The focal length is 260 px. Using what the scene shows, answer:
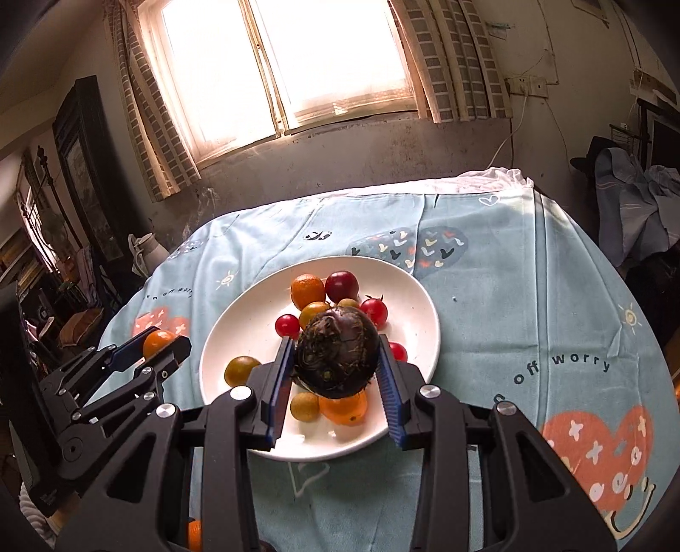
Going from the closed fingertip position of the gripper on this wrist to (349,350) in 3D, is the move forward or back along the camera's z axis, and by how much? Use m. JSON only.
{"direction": "back", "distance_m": 0.020}

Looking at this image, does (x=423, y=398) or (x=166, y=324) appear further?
(x=166, y=324)

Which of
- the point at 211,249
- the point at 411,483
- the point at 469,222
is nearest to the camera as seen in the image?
the point at 411,483

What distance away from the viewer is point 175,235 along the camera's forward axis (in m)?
1.320

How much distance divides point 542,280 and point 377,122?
87.3 centimetres

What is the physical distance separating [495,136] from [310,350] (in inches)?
42.64

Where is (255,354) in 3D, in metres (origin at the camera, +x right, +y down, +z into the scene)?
(-0.094, 0.090, 0.285)

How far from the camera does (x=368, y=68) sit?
2.446 feet

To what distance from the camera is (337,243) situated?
42.9 cm

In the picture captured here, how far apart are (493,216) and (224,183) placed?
3.774 feet

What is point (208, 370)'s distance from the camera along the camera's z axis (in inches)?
9.78

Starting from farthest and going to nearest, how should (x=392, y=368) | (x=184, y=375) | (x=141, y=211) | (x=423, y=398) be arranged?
(x=141, y=211) → (x=184, y=375) → (x=392, y=368) → (x=423, y=398)

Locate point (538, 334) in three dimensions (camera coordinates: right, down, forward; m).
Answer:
(0.192, 0.055, 0.189)

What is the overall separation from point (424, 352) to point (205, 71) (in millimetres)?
1410

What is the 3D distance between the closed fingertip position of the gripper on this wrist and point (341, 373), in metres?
0.023

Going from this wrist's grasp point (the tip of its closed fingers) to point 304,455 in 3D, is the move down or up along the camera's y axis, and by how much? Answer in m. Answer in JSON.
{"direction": "down", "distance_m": 0.094}

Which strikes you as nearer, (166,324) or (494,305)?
(494,305)

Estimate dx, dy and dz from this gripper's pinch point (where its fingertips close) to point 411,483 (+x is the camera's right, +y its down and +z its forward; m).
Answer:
(0.054, 0.117, 0.014)

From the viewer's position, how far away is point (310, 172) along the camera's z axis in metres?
1.037

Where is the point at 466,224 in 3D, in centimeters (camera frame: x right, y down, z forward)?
(19.0, -7.6, 34.4)

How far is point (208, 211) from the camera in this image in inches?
42.98

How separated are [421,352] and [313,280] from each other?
14.4cm

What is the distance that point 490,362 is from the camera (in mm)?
194

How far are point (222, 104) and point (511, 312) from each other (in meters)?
1.306

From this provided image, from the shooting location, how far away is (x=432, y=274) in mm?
294

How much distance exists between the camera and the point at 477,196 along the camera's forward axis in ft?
1.382

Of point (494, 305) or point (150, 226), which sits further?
point (150, 226)
